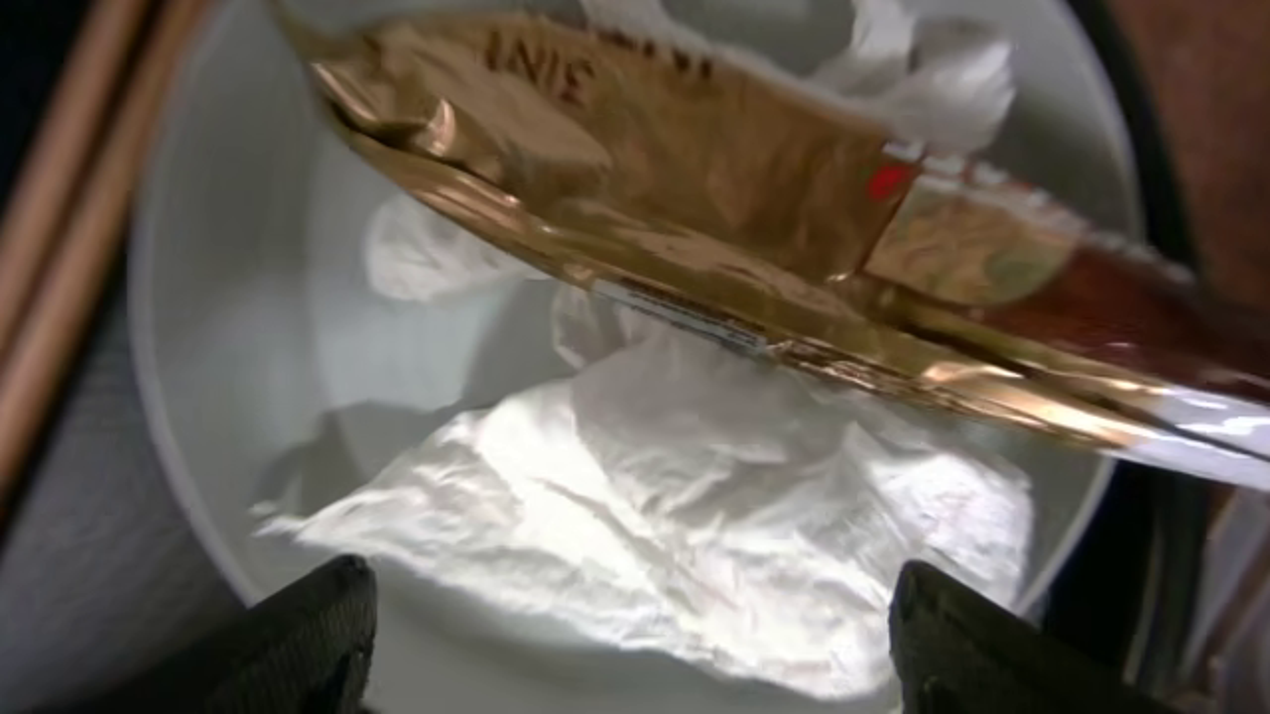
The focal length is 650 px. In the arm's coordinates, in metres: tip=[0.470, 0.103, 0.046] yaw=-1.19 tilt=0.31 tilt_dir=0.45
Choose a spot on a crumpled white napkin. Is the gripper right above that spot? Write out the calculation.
Crumpled white napkin: at (693, 494)
Where the gripper would land: (632, 515)
Offset right in the image ≈ 0.012 m
Offset up in the image ≈ 0.006 m
Image right, in the arm's axes = (cos(yaw), sin(yaw)) = (cos(-1.19), sin(-1.19)) = (0.372, -0.928)
Image up, in the arm's axes = (-sin(yaw), cos(yaw)) = (0.928, 0.372)
Move = offset right × image right + offset up × image up = 0.012 × (0.372, -0.928) + 0.006 × (0.928, 0.372) = (0.010, -0.009) m
Goal = tip + move = (0.470, 0.103) + (0.010, -0.009) = (0.480, 0.094) m
Length of the move = √(0.010² + (-0.009)²) = 0.013 m
Lined up (within 0.02 m)? 0.013 < 0.02, so yes
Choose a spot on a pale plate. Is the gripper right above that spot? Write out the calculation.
Pale plate: at (219, 397)
Where the gripper would land: (632, 515)
Offset right in the image ≈ -0.086 m
Offset up in the image ≈ 0.020 m
Image right, in the arm's axes = (cos(yaw), sin(yaw)) = (cos(-1.19), sin(-1.19)) = (0.372, -0.928)
Image up, in the arm's axes = (-sin(yaw), cos(yaw)) = (0.928, 0.372)
Move = offset right × image right + offset up × image up = -0.086 × (0.372, -0.928) + 0.020 × (0.928, 0.372) = (-0.013, 0.087) m
Goal = tip + move = (0.470, 0.103) + (-0.013, 0.087) = (0.457, 0.190) m
Length of the move = √((-0.013)² + 0.087²) = 0.088 m
Lined up (within 0.02 m)? 0.088 ≥ 0.02, so no
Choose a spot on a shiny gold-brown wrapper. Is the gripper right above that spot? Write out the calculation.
Shiny gold-brown wrapper: at (655, 179)
Where the gripper would land: (632, 515)
Offset right in the image ≈ 0.003 m
Offset up in the image ≈ 0.062 m
Image right, in the arm's axes = (cos(yaw), sin(yaw)) = (cos(-1.19), sin(-1.19)) = (0.372, -0.928)
Image up, in the arm's axes = (-sin(yaw), cos(yaw)) = (0.928, 0.372)
Move = offset right × image right + offset up × image up = 0.003 × (0.372, -0.928) + 0.062 × (0.928, 0.372) = (0.059, 0.020) m
Goal = tip + move = (0.470, 0.103) + (0.059, 0.020) = (0.529, 0.123) m
Length of the move = √(0.059² + 0.020²) = 0.062 m
Lined up (within 0.02 m)? 0.062 ≥ 0.02, so no
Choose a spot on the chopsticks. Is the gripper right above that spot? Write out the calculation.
Chopsticks: at (58, 219)
Where the gripper would land: (632, 515)
Offset right in the image ≈ -0.126 m
Offset up in the image ≈ 0.058 m
Image right, in the arm's axes = (cos(yaw), sin(yaw)) = (cos(-1.19), sin(-1.19)) = (0.372, -0.928)
Image up, in the arm's axes = (-sin(yaw), cos(yaw)) = (0.928, 0.372)
Move = offset right × image right + offset up × image up = -0.126 × (0.372, -0.928) + 0.058 × (0.928, 0.372) = (0.007, 0.139) m
Goal = tip + move = (0.470, 0.103) + (0.007, 0.139) = (0.477, 0.242) m
Length of the move = √(0.007² + 0.139²) = 0.139 m
Lined up (within 0.02 m)? 0.139 ≥ 0.02, so no
